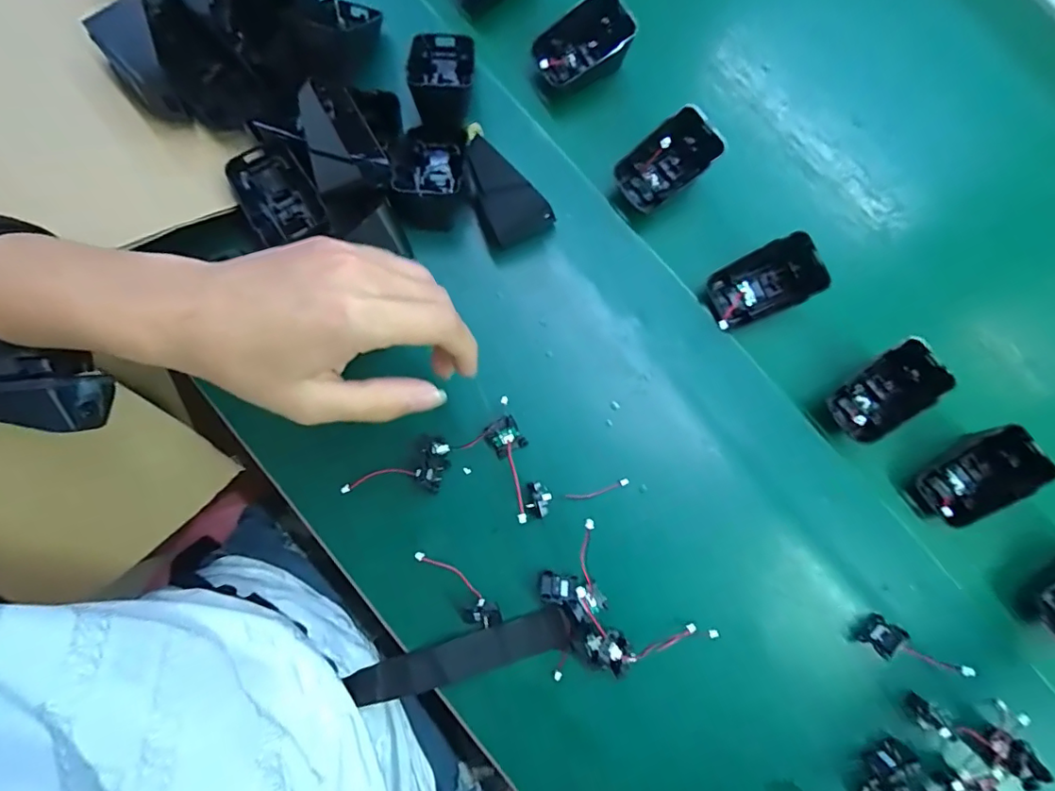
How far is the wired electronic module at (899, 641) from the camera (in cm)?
32.6
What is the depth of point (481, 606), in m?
0.322
